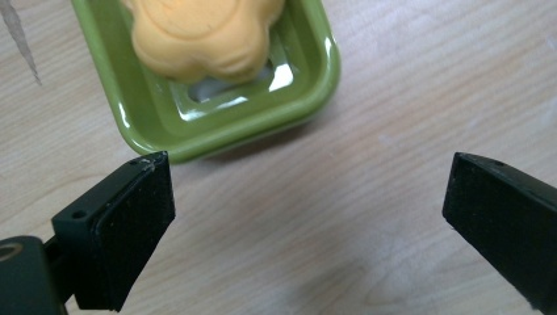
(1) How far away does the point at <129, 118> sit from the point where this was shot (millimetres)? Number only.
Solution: 111
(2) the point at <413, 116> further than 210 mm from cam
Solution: no
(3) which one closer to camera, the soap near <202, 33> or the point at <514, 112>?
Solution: soap near <202, 33>
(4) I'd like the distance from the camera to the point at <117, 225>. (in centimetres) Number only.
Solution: 6.4
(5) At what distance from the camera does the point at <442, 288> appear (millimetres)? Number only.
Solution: 145
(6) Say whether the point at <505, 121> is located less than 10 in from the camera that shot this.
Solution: yes
